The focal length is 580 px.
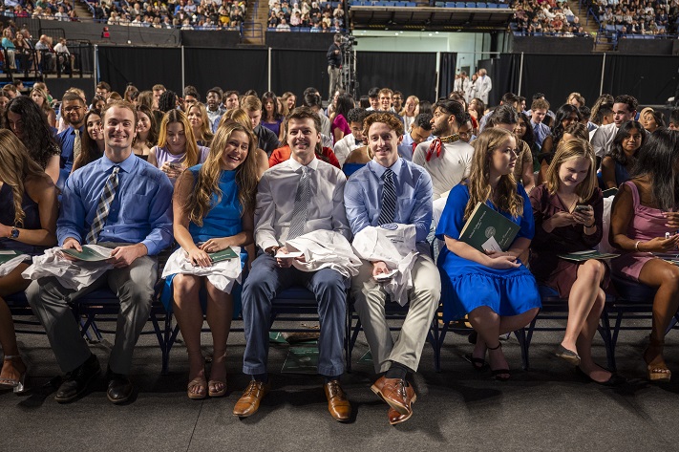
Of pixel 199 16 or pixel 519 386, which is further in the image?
pixel 199 16

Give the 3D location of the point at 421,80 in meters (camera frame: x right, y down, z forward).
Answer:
(2.49, -4.39, 17.63)

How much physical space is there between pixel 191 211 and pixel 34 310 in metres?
0.97

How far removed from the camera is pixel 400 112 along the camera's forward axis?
990 centimetres

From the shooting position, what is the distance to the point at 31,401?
3096mm

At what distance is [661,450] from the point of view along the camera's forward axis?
8.80 ft

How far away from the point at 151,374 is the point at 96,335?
2.34 ft

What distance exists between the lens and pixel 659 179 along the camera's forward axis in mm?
3571

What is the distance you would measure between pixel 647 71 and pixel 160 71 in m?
14.5

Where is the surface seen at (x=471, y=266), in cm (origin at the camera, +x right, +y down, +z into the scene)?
(77, 23, 338)

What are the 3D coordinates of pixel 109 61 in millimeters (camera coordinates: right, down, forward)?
(-6215, -4436, 15793)

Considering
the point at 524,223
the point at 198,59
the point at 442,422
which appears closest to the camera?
the point at 442,422

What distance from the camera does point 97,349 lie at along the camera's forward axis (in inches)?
151

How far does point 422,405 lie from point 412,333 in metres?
0.39

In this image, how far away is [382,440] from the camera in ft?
9.07

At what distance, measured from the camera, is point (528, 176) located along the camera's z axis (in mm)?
4644

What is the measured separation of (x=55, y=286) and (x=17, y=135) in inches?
62.2

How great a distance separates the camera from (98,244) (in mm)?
3375

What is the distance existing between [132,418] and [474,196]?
2229mm

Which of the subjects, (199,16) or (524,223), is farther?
(199,16)

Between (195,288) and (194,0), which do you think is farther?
(194,0)

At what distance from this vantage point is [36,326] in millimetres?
4281

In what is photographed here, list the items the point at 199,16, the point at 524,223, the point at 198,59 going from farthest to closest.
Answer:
the point at 199,16
the point at 198,59
the point at 524,223
